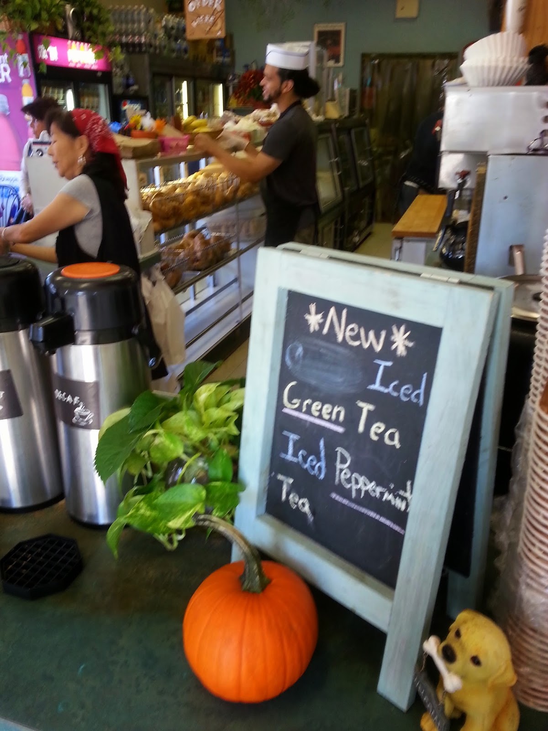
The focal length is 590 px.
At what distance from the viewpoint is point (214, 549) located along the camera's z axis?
3.40ft

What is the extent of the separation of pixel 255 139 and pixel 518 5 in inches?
81.3

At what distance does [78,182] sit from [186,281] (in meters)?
1.45

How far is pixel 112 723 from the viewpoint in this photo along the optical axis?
735 millimetres

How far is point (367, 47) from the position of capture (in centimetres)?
837

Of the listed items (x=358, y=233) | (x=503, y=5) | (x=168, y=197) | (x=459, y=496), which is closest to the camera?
(x=459, y=496)

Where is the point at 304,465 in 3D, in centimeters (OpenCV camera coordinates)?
(4, 15, 85)

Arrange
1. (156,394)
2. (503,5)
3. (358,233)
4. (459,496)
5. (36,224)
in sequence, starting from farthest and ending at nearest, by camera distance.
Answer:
1. (358,233)
2. (503,5)
3. (36,224)
4. (156,394)
5. (459,496)

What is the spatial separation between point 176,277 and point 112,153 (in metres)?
1.29

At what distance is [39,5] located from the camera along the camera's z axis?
11.7 ft

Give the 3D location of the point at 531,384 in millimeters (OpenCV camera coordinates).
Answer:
(350, 25, 798)

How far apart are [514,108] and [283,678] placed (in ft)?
6.78

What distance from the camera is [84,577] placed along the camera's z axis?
962 mm

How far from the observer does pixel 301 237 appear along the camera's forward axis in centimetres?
391

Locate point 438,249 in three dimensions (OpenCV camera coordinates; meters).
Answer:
(0.81, -0.57, 2.89)

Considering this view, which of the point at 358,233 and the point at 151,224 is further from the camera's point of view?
the point at 358,233

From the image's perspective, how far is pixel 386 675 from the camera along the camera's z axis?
0.76m

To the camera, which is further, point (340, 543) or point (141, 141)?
point (141, 141)

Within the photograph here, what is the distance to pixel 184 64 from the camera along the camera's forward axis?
613 centimetres

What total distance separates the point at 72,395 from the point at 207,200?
10.1 ft

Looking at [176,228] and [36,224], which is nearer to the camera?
[36,224]

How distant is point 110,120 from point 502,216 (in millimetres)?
4387

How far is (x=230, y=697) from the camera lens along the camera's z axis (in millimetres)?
749
